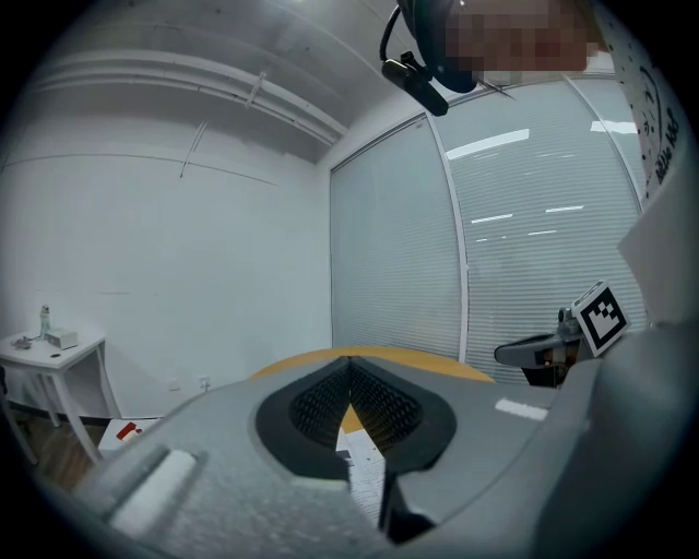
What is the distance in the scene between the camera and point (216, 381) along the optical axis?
1023mm

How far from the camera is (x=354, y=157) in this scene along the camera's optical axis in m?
1.43

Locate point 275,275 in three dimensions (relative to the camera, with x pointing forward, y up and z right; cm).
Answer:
(150.7, 1.9, -69.7)

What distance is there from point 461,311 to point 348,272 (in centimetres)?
91.4

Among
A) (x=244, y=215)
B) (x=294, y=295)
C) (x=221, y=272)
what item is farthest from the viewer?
(x=294, y=295)

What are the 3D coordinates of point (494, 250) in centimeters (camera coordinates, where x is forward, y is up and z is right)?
(67.8, 14.0, 75.0)

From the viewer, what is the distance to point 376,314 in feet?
3.94

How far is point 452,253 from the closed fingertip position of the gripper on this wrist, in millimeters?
957

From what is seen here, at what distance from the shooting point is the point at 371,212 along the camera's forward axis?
126.8cm

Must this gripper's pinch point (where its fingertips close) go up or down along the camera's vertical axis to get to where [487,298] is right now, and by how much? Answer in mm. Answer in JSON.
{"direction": "down", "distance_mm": 55}

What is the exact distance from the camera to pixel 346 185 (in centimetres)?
149.6

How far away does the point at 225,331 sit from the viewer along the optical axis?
3.763ft

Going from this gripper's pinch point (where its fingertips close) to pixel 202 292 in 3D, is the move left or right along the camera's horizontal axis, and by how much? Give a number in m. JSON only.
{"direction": "left", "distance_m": 1.159}

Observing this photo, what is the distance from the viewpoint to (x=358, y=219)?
136.6 cm

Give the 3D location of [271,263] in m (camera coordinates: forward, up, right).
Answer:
(1.483, 0.133, -0.733)

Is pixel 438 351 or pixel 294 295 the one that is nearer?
pixel 438 351

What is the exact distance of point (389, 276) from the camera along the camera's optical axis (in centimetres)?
113.8

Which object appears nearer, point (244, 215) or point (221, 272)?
point (221, 272)

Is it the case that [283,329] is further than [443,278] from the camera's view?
Yes

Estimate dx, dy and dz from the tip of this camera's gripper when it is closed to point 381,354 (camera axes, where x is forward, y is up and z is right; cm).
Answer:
(78.6, -39.4, 18.6)

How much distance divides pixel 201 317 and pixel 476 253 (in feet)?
6.28

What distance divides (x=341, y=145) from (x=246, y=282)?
176.7 cm

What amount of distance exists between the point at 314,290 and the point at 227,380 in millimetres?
1185

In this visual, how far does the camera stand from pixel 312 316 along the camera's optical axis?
5.600ft

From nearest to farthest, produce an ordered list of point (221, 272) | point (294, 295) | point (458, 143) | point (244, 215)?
1. point (458, 143)
2. point (221, 272)
3. point (244, 215)
4. point (294, 295)

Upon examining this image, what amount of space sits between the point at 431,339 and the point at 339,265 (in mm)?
980

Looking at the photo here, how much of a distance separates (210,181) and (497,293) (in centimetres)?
222.3
